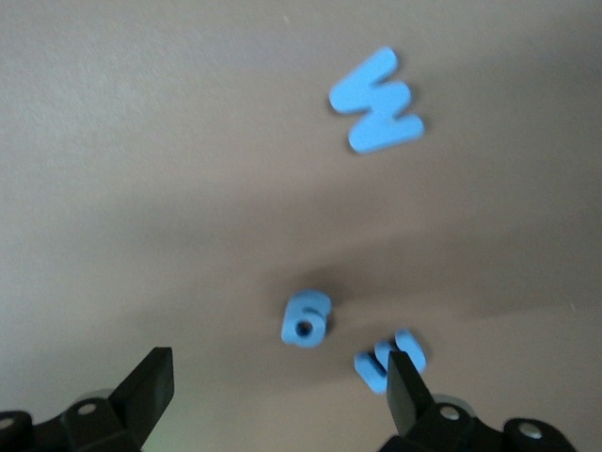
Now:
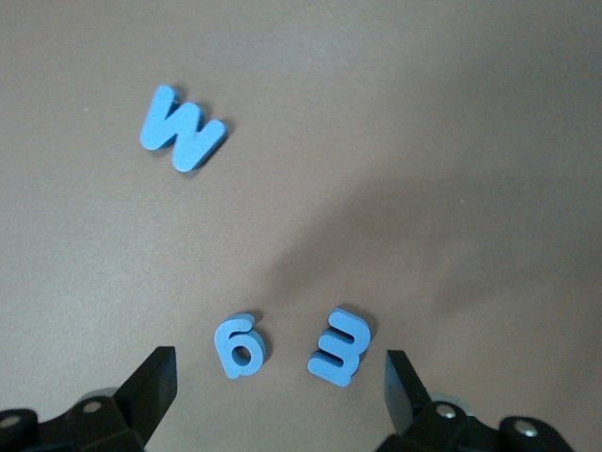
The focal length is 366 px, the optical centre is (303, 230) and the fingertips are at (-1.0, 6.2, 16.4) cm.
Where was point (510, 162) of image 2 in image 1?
out of view
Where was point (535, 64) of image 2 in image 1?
out of view
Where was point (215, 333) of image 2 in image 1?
[292, 299]
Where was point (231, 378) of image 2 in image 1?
[284, 341]
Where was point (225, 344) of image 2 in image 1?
[295, 312]
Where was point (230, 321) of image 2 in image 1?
[311, 296]
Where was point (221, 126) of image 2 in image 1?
[420, 127]
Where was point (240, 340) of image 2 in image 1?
[310, 317]
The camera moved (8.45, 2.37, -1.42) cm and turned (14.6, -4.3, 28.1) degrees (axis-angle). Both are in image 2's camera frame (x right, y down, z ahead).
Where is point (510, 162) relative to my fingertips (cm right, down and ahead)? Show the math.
In image 1: out of view, so can't triangulate
Depth: about 17.6 cm
Right of the camera = (x - centre x) * depth / focal length = (510 - 303) * 17.6 / 366 = 10.0 cm
Down from the camera = (y - centre y) * depth / focal length = (162 - 230) * 17.6 / 366 = -3.3 cm
Offset = (right, down, depth) - fingertips = (10.0, -3.3, 17.6) - (-1.0, 6.2, 16.4) = (11.0, -9.5, 1.2) cm
Would the fingertips close on that exact spot? no
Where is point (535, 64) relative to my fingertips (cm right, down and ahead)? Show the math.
In image 1: out of view, so can't triangulate
Depth: about 16.9 cm
Right of the camera = (x - centre x) * depth / focal length = (535 - 303) * 16.9 / 366 = 10.7 cm
Down from the camera = (y - centre y) * depth / focal length = (64 - 230) * 16.9 / 366 = -7.7 cm
Offset = (right, down, depth) - fingertips = (10.7, -7.7, 16.9) - (-1.0, 6.2, 16.4) = (11.7, -13.9, 0.5) cm
Would the fingertips close on that exact spot? no
